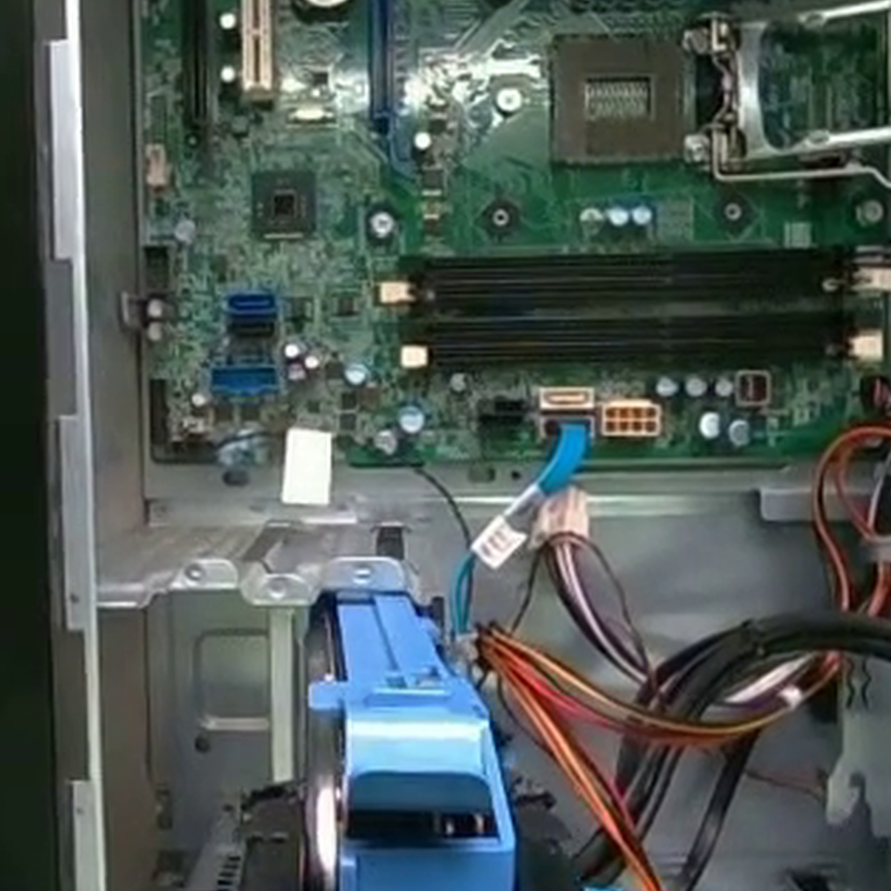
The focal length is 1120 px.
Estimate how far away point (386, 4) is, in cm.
36.9
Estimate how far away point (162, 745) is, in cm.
39.9
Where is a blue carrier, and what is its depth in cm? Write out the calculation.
Location: (414, 864)
Opposite edges: (341, 836), (510, 820)
Apparent span = √((510 - 341)² + (836 - 820)²) = 170 px
Actual span ≈ 2.1 cm
Distance = focal length · actual span / apparent span = 1120 · 2.1 / 170 = 13.8 cm
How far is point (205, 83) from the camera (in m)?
0.373
